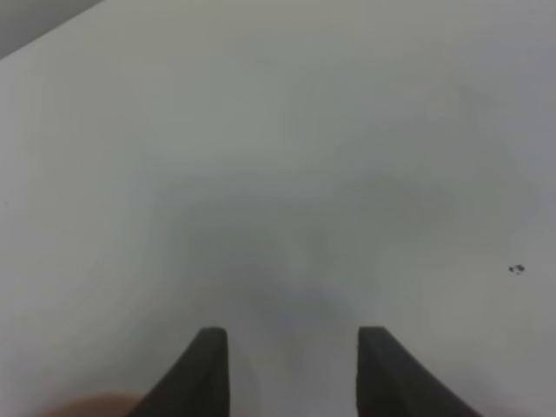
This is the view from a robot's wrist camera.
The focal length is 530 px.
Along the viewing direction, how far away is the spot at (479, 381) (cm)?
Approx. 17.5 cm.
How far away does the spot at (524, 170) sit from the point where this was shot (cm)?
Approx. 19.4 cm.
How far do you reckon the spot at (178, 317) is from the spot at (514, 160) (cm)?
Approx. 13.6 cm.
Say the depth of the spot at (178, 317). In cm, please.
Approx. 19.2 cm.
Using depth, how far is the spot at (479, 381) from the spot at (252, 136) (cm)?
Approx. 12.0 cm.
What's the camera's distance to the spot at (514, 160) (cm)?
Approx. 19.6 cm.
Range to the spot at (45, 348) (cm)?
Approx. 19.5 cm.
